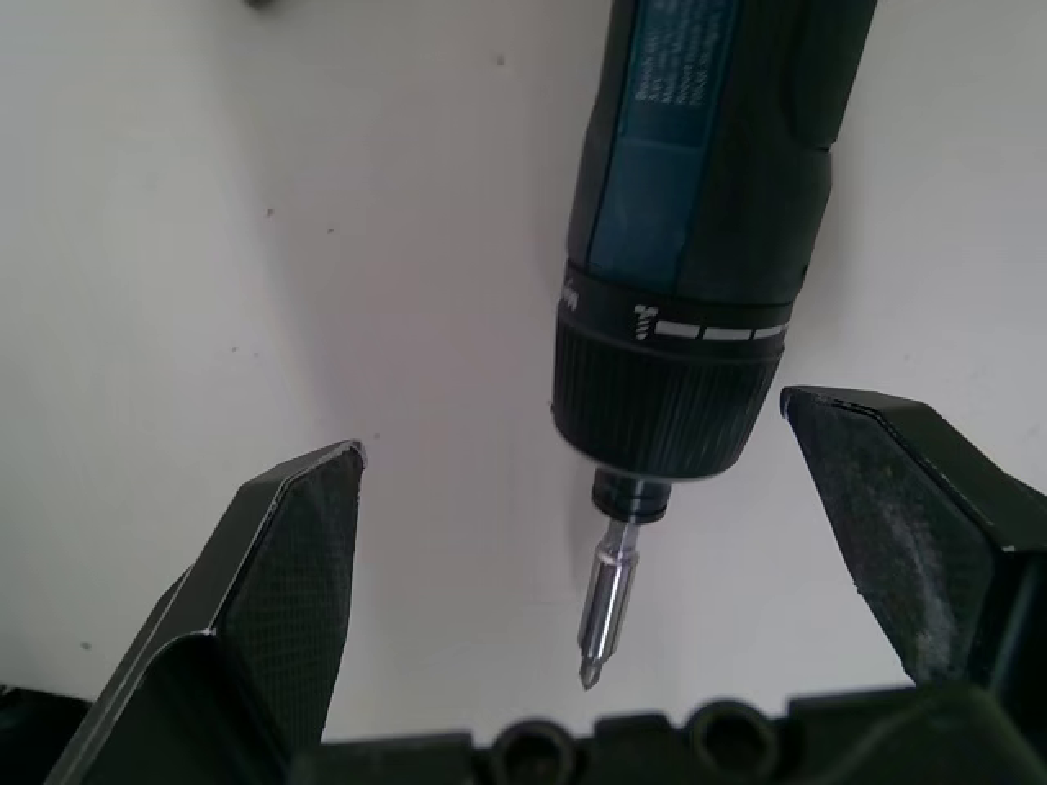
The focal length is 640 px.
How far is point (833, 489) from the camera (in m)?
0.095
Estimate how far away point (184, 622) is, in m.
0.060
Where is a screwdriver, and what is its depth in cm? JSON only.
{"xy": [704, 188], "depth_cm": 9.5}
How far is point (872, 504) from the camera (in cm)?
8.2
